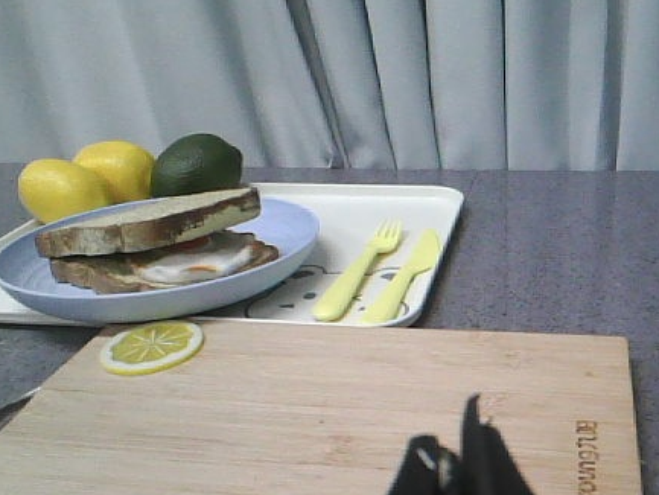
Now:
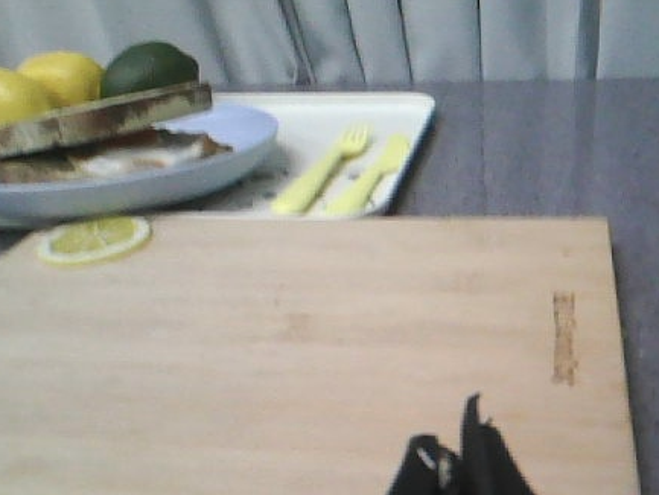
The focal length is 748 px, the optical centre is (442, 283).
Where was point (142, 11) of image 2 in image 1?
[188, 95]
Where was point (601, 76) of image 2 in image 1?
[621, 169]
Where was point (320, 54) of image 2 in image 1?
[355, 141]
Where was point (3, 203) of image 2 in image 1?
[68, 307]
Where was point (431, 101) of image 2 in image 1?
[460, 194]
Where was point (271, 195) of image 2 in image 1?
[312, 296]
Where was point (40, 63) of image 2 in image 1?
[95, 152]
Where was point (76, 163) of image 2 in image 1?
[135, 268]
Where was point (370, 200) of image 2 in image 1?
[404, 303]
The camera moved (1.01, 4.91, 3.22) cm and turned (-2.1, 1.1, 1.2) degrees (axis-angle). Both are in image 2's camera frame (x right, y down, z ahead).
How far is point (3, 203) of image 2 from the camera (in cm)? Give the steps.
Same point in image 1: (68, 307)
Lens distortion: small
Without the rotation = (68, 307) rotated by (2.1, -1.1, -1.2) degrees = (50, 288)
Disparity in y = 288 - 203 = 85 px
Pixels from centre = 288 - 283 = 5 px
Depth = (focal length × move down - pixels from centre × move ahead) / disparity = (748 × 4.91 - 5 × 3.22) / 85 = (3672.68 - 16.1) / 85 = 3656.58 / 85 = 43.0 cm
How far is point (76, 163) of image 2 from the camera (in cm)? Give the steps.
Same point in image 1: (135, 268)
Lens distortion: small
Without the rotation = (135, 268) rotated by (2.1, -1.1, -1.2) degrees = (117, 247)
Disparity in y = 247 - 163 = 84 px
Pixels from centre = 247 - 283 = -36 px
Depth = (focal length × move down - pixels from centre × move ahead) / disparity = (748 × 4.91 - (-36) × 3.22) / 84 = (3672.68 - (-115.92)) / 84 = 3788.6 / 84 = 45.1 cm
